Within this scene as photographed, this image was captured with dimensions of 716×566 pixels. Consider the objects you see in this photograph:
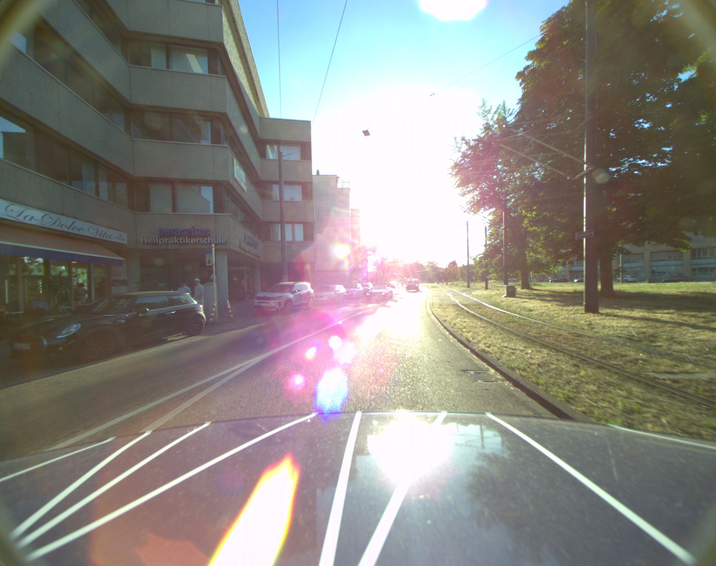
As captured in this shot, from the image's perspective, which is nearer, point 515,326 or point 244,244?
point 515,326

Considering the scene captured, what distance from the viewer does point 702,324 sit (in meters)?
6.70

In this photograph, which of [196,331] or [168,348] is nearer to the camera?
[168,348]

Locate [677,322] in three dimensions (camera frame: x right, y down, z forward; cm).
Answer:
(892, 103, 705)

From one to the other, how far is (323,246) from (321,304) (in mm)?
21843

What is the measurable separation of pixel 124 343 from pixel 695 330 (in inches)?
557

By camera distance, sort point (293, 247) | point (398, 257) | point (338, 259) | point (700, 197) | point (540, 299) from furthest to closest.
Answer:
point (398, 257)
point (338, 259)
point (293, 247)
point (540, 299)
point (700, 197)

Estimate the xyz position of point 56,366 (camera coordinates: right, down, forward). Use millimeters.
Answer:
(-5962, 1592, 4943)

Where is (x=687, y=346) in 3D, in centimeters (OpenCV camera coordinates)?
(710, 131, 545)

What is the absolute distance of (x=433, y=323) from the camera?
33.2 ft

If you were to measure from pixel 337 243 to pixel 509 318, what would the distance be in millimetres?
31815

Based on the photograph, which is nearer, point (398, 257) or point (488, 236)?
point (488, 236)

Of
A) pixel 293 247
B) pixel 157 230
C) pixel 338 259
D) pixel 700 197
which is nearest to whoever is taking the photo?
pixel 700 197

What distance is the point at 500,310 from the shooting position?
1307 centimetres

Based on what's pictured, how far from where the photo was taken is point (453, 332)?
26.0ft

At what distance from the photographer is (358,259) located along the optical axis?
7060cm

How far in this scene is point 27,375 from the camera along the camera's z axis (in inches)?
203

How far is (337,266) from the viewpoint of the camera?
39576 mm

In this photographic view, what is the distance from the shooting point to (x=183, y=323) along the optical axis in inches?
295

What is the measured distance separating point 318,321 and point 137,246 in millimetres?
11098

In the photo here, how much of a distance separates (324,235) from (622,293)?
3339 centimetres

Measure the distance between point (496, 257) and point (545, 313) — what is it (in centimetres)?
1555

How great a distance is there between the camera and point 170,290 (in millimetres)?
20735
